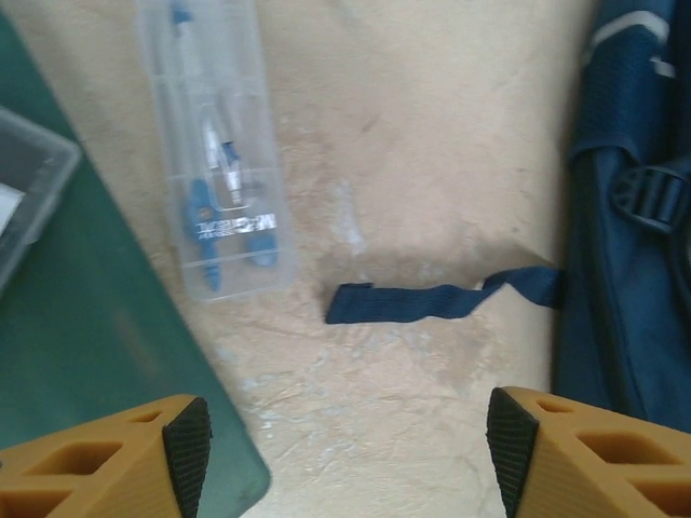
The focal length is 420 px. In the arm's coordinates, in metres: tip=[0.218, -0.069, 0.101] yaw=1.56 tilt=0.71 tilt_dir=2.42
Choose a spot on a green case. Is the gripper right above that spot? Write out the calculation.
Green case: pixel (97, 344)
Where the gripper would land: (238, 351)
Offset right in the picture ≈ -0.049 m
Offset up in the picture ≈ 0.007 m
Picture right, in the arm's axes = (cos(yaw), sin(yaw)) = (cos(1.56), sin(1.56)) = (0.011, 1.000)
Picture up, in the arm's axes = (-sin(yaw), cos(yaw)) = (-1.000, 0.011)
Move = offset right * picture right + offset up * picture up = -0.049 * (0.011, 1.000) + 0.007 * (-1.000, 0.011) = (-0.008, -0.049) m
New position = tip + move = (0.218, -0.069) + (-0.008, -0.049) = (0.210, -0.118) m
Distance to move = sqrt((-0.008)^2 + (-0.049)^2) = 0.050 m
Lined up (within 0.02 m)? 0.050 >= 0.02, so no
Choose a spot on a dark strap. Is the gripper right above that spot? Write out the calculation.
Dark strap: pixel (358, 302)
Where the gripper would land: (238, 351)
Offset right in the picture ≈ 0.053 m
Offset up in the picture ≈ 0.020 m
Picture right, in the arm's axes = (cos(yaw), sin(yaw)) = (cos(1.56), sin(1.56)) = (0.011, 1.000)
Picture up, in the arm's axes = (-sin(yaw), cos(yaw)) = (-1.000, 0.011)
Move = offset right * picture right + offset up * picture up = 0.053 * (0.011, 1.000) + 0.020 * (-1.000, 0.011) = (-0.019, 0.053) m
New position = tip + move = (0.218, -0.069) + (-0.019, 0.053) = (0.199, -0.016) m
Distance to move = sqrt((-0.019)^2 + 0.053^2) = 0.056 m
Lined up (within 0.02 m)? 0.056 >= 0.02, so no
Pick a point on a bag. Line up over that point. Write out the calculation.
Bag: pixel (622, 291)
Where the gripper would land: (238, 351)
Offset right in the picture ≈ 0.188 m
Offset up in the picture ≈ 0.024 m
Picture right, in the arm's axes = (cos(yaw), sin(yaw)) = (cos(1.56), sin(1.56)) = (0.011, 1.000)
Picture up, in the arm's axes = (-sin(yaw), cos(yaw)) = (-1.000, 0.011)
Move = offset right * picture right + offset up * picture up = 0.188 * (0.011, 1.000) + 0.024 * (-1.000, 0.011) = (-0.022, 0.188) m
New position = tip + move = (0.218, -0.069) + (-0.022, 0.188) = (0.196, 0.119) m
Distance to move = sqrt((-0.022)^2 + 0.188^2) = 0.189 m
Lined up to begin with (within 0.02 m)? 0.189 >= 0.02, so no
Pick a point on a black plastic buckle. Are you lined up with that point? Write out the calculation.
Black plastic buckle: pixel (651, 194)
Where the gripper would land: (238, 351)
Offset right in the picture ≈ 0.204 m
Offset up in the picture ≈ 0.076 m
Picture right, in the arm's axes = (cos(yaw), sin(yaw)) = (cos(1.56), sin(1.56)) = (0.011, 1.000)
Picture up, in the arm's axes = (-sin(yaw), cos(yaw)) = (-1.000, 0.011)
Move = offset right * picture right + offset up * picture up = 0.204 * (0.011, 1.000) + 0.076 * (-1.000, 0.011) = (-0.074, 0.205) m
New position = tip + move = (0.218, -0.069) + (-0.074, 0.205) = (0.144, 0.136) m
Distance to move = sqrt((-0.074)^2 + 0.205^2) = 0.218 m
Lined up (within 0.02 m)? 0.218 >= 0.02, so no
